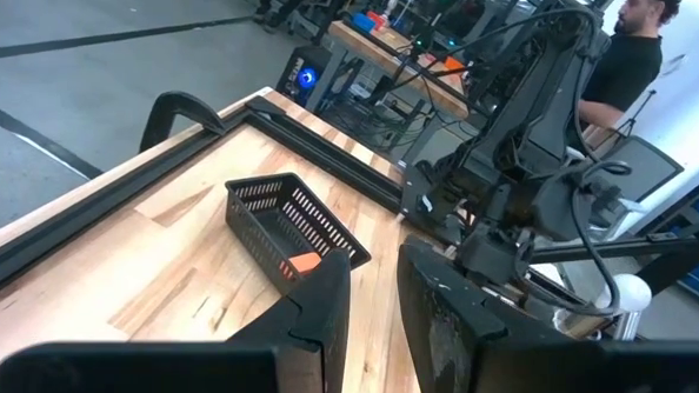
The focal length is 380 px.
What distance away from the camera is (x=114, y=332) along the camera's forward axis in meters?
0.29

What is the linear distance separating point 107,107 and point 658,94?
447.4 centimetres

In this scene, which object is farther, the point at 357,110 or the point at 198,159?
the point at 357,110

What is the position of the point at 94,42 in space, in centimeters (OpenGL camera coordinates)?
(-150.0, 90.4, -218.7)

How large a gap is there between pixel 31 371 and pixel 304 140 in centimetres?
67.0

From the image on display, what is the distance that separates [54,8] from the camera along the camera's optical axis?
2263mm

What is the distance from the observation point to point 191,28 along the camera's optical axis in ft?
10.07

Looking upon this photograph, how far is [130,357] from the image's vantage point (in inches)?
1.33

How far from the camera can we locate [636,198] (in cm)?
262.4

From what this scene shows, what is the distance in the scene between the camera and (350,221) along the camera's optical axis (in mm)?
586

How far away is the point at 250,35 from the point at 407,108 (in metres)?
1.75

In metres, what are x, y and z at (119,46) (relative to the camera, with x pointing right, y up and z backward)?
(-1.425, 0.929, -2.307)

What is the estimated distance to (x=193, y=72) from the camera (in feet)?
8.33

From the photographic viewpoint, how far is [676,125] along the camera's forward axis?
3421 millimetres

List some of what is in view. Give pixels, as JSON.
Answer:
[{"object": "person", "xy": [634, 44]}]

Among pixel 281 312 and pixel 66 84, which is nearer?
pixel 281 312

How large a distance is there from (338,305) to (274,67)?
354.4 centimetres

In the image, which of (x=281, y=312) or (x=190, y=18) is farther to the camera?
(x=190, y=18)
